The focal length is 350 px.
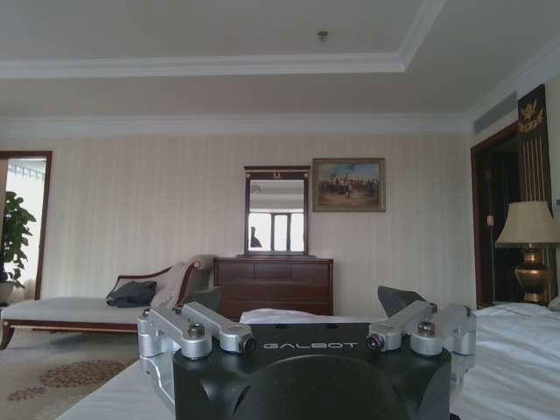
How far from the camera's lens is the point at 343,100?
352.1 centimetres

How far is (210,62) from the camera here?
301.2 centimetres

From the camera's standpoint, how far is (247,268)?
3.348 metres

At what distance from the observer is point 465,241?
372.1 cm

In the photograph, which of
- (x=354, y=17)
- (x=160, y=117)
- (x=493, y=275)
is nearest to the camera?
(x=354, y=17)

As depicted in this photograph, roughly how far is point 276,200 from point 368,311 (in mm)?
1556

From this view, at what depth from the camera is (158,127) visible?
13.243 feet

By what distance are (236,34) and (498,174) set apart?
293.1cm

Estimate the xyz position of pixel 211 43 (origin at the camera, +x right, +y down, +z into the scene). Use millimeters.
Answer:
(-568, -1390, 2783)

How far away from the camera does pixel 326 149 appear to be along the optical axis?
12.846 feet

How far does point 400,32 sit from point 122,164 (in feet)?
10.547

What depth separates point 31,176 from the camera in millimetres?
4342

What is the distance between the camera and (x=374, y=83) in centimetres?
318.0

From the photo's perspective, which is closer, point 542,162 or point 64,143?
point 542,162

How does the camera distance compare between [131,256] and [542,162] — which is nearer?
[542,162]

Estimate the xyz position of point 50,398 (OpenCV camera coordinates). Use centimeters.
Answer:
(-146.7, 117.1, 217.2)

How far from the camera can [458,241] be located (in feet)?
12.228

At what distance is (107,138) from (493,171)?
4334mm

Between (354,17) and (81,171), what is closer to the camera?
(354,17)

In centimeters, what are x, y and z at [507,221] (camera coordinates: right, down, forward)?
(166.0, 5.4, 250.5)

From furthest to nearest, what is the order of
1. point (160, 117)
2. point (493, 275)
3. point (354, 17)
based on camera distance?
1. point (160, 117)
2. point (493, 275)
3. point (354, 17)

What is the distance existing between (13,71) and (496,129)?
14.958ft

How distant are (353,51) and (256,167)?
5.098ft
